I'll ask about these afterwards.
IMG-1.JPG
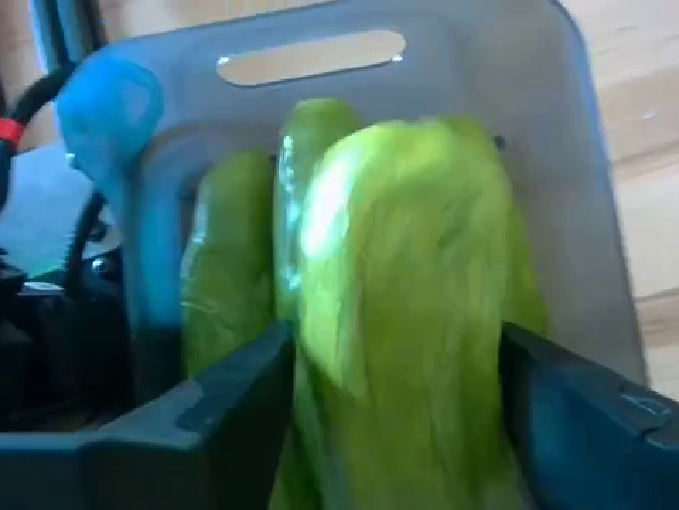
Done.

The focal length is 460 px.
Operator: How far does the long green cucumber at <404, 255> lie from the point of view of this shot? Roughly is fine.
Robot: roughly 9 cm
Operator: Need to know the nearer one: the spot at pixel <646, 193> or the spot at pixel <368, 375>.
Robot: the spot at pixel <368, 375>
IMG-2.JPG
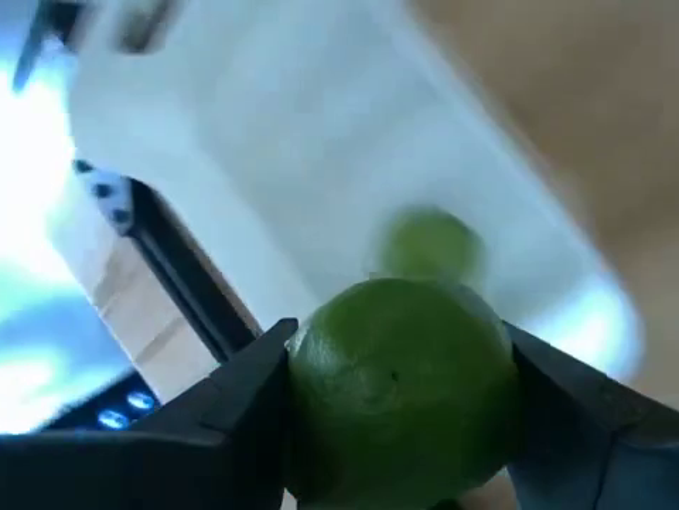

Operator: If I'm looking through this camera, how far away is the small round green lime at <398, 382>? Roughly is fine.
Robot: roughly 7 cm
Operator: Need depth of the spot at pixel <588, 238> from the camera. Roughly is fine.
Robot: roughly 19 cm
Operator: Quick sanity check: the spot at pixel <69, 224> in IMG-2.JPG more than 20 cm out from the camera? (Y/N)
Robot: Y
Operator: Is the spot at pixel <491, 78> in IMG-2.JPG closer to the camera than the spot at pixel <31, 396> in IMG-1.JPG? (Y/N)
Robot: N
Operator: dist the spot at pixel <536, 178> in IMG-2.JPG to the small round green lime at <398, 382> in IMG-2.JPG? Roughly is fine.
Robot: roughly 15 cm
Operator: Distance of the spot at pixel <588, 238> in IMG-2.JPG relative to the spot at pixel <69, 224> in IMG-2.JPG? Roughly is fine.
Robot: roughly 36 cm
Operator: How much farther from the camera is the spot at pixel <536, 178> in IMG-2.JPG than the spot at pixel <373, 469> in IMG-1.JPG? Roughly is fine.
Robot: 10 cm
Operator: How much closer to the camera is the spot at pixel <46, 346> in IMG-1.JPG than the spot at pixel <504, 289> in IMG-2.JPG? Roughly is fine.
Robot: 8 cm
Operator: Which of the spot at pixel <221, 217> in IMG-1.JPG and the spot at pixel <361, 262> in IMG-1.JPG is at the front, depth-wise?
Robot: the spot at pixel <361, 262> in IMG-1.JPG
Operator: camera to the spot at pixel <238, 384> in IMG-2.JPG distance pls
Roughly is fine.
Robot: roughly 7 cm
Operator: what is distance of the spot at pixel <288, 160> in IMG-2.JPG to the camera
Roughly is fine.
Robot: roughly 25 cm
